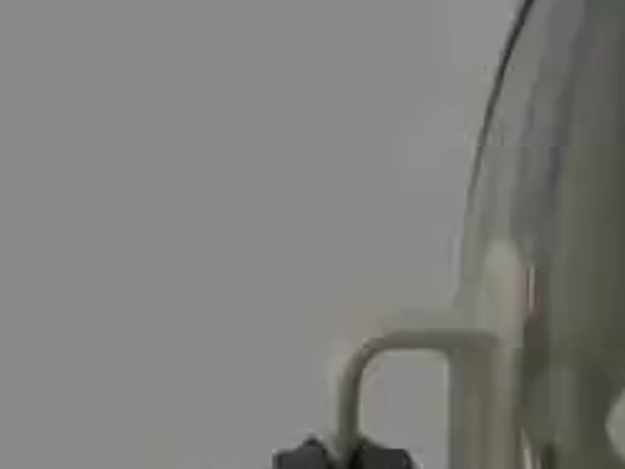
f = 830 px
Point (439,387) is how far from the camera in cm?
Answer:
56.3
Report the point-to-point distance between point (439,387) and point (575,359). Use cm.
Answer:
22.7
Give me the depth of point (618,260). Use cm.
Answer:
33.0
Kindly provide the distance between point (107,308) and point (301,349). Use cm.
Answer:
13.2
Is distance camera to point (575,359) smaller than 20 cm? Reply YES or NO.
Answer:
NO.
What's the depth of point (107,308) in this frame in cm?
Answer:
55.1
